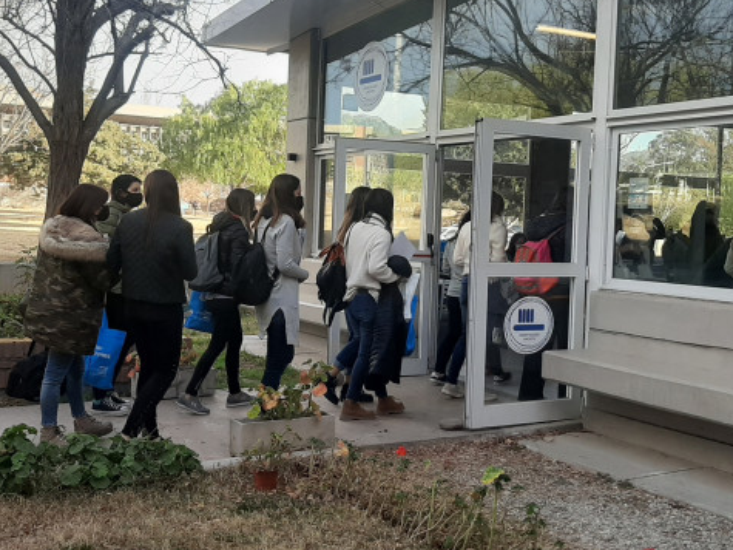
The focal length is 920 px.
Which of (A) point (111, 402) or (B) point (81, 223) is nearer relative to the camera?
(B) point (81, 223)

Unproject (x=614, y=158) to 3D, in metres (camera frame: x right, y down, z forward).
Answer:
(1.92, -0.90, 7.08)

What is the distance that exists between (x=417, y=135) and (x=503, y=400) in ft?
12.1

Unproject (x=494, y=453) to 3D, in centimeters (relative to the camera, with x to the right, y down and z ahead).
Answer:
(88, 122, 636)

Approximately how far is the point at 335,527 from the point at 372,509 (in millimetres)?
324

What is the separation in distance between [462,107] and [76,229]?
4666mm

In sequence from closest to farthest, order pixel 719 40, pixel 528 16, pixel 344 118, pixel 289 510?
pixel 289 510 < pixel 719 40 < pixel 528 16 < pixel 344 118

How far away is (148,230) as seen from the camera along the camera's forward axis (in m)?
5.55

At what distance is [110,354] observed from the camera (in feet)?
22.2

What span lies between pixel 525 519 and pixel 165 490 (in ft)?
6.46

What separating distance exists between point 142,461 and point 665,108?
431cm

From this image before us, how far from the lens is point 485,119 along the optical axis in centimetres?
653

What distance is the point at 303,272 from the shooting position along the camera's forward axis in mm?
6951

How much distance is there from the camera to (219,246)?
6.63m

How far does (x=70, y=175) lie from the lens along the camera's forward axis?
318 inches

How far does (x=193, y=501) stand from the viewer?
16.2 feet

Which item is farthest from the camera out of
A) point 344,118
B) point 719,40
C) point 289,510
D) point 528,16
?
point 344,118

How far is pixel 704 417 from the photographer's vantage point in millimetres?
5771

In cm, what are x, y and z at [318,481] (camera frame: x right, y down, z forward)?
(-27, 117, 526)

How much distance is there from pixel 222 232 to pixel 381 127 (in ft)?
14.7

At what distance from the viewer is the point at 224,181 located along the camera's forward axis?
59.1 m

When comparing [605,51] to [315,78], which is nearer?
[605,51]

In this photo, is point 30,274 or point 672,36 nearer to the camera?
point 672,36
